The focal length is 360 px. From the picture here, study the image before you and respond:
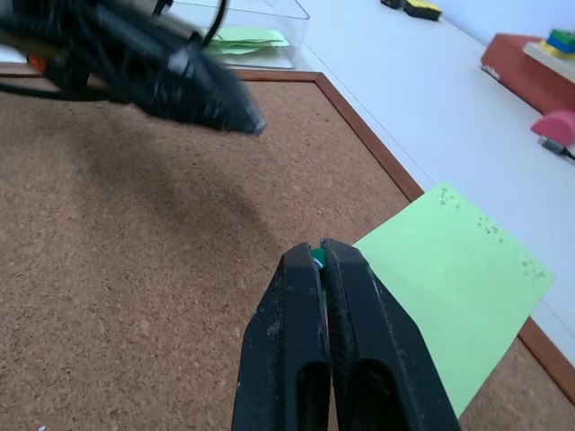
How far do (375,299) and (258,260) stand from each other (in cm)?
12.5

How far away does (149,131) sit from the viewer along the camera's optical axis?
24.2 cm

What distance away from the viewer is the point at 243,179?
23.2 cm

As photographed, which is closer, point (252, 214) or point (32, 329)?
point (32, 329)

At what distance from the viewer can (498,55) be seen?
506 millimetres

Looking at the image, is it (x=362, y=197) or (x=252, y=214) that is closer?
(x=252, y=214)

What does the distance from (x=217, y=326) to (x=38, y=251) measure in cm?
9.1

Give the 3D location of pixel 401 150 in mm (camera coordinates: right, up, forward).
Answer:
(110, 61, 328)

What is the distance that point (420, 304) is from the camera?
117 millimetres

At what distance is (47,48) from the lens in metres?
0.133

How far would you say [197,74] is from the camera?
0.123 meters

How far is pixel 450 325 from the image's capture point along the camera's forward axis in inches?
4.49

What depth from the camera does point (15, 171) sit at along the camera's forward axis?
192 millimetres

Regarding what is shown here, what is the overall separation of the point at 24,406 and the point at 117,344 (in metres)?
0.034

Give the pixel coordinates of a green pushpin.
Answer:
(317, 259)

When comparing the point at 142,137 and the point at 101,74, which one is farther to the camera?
the point at 142,137

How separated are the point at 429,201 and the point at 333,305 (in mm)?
100

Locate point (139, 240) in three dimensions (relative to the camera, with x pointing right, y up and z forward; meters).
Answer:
(-0.074, -0.012, 0.182)
